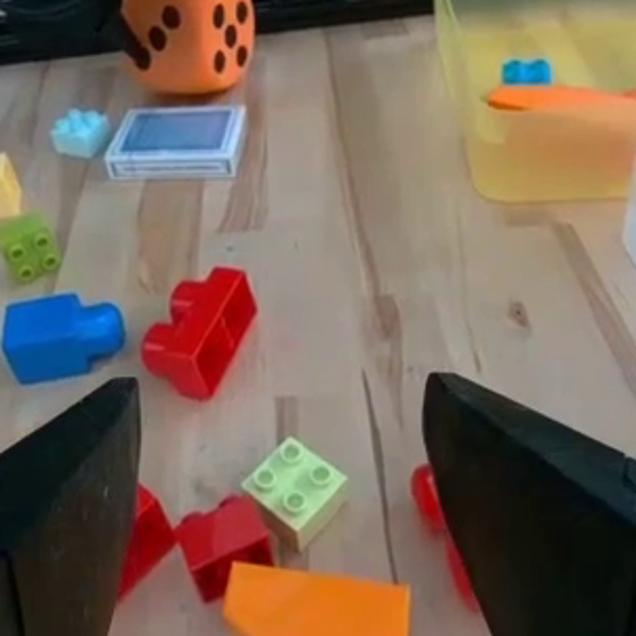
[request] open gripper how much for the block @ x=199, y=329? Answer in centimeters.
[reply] 4 centimeters
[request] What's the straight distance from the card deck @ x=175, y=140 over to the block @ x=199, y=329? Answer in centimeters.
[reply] 20 centimeters
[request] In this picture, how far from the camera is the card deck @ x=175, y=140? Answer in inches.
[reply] 19 inches
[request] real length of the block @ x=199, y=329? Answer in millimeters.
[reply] 69 millimeters
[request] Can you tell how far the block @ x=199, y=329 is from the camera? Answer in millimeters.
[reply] 331 millimeters
